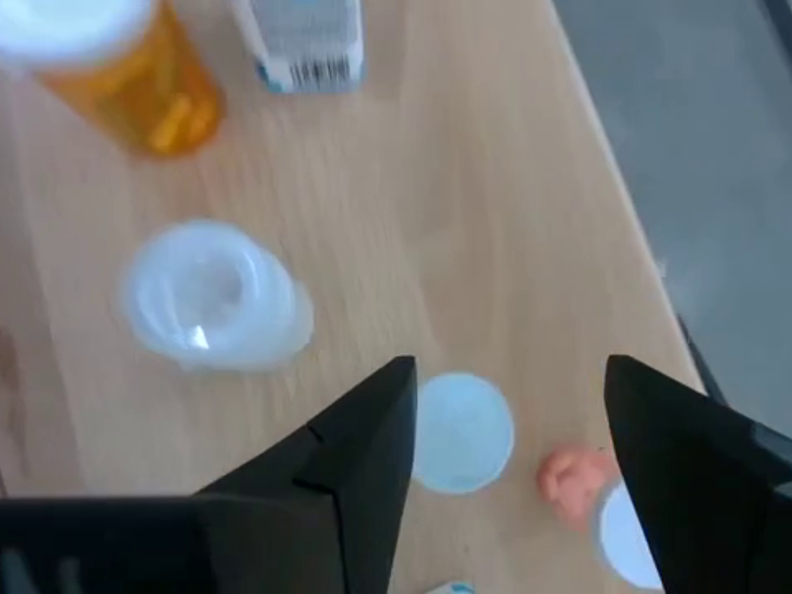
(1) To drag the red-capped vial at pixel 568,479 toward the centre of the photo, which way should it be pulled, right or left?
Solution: left
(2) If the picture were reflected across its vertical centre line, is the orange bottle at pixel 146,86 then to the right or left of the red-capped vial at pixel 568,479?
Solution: right
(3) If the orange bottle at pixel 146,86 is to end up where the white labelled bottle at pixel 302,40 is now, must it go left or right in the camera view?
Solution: right
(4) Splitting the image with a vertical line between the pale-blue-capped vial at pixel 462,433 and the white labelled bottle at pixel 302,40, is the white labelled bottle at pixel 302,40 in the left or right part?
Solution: left
